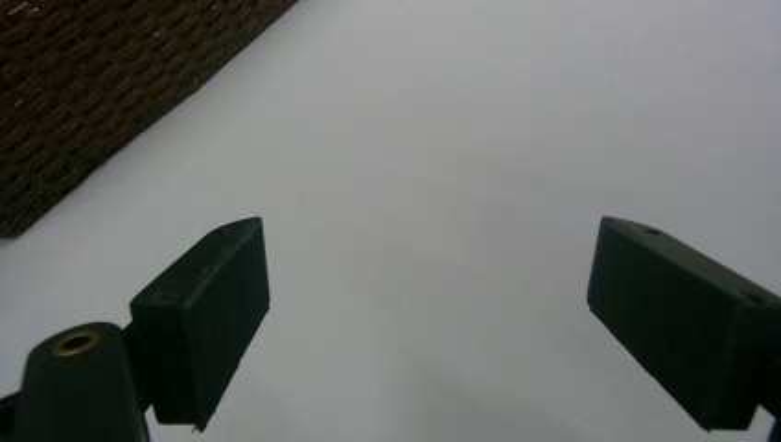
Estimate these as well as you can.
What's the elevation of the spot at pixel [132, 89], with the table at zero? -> 3.2cm
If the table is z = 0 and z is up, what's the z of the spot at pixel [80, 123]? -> 3.6cm
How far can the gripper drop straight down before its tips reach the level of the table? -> 9.1cm
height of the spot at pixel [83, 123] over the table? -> 3.5cm
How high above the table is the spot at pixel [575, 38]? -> 0.0cm
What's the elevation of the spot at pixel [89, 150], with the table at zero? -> 1.7cm
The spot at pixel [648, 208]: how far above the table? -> 0.0cm
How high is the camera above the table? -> 18.7cm
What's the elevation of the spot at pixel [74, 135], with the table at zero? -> 3.2cm
